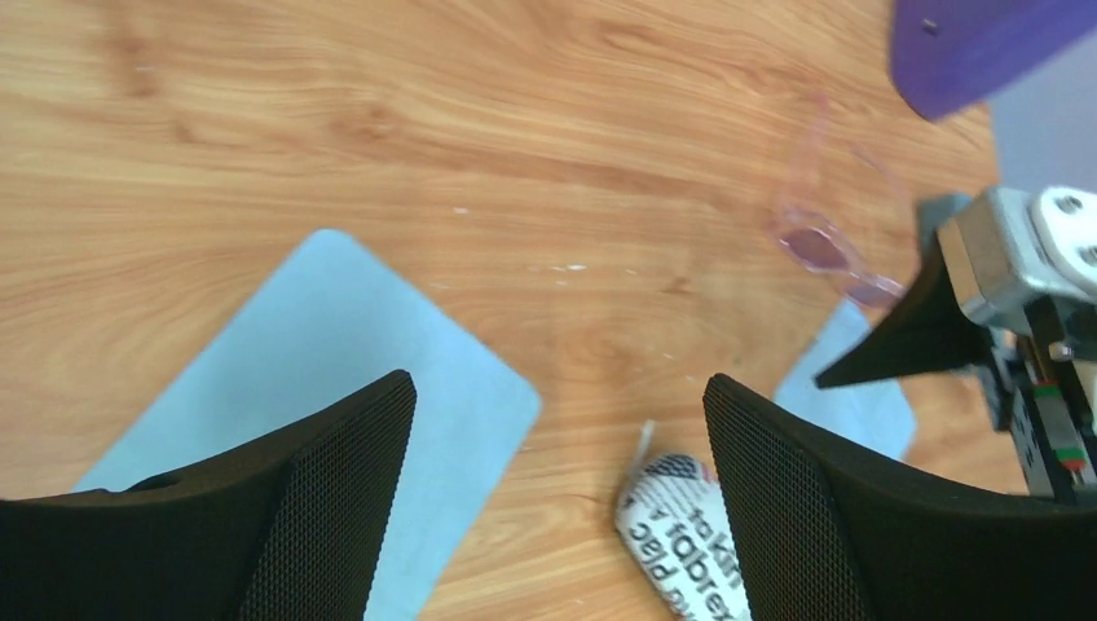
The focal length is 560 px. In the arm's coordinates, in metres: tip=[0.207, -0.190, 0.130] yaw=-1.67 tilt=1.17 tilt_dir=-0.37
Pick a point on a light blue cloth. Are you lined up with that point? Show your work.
Light blue cloth: pixel (336, 324)
Spot straight below the gripper: (414, 404)
Offset right in the picture ≈ -0.036 m
Offset up in the picture ≈ 0.032 m
Picture right, in the arm's axes = (cos(yaw), sin(yaw)) = (cos(-1.67), sin(-1.67)) = (-0.099, -0.995)
Picture up, in the arm's axes = (-sin(yaw), cos(yaw)) = (0.995, -0.099)
Move = offset right × picture right + offset up × picture up = -0.036 × (-0.099, -0.995) + 0.032 × (0.995, -0.099) = (0.035, 0.033) m
Goal = tip + move = (0.207, -0.190) + (0.035, 0.033) = (0.242, -0.157) m
Length of the move = √(0.035² + 0.033²) = 0.048 m
Lined up (within 0.02 m)? 0.048 ≥ 0.02, so no
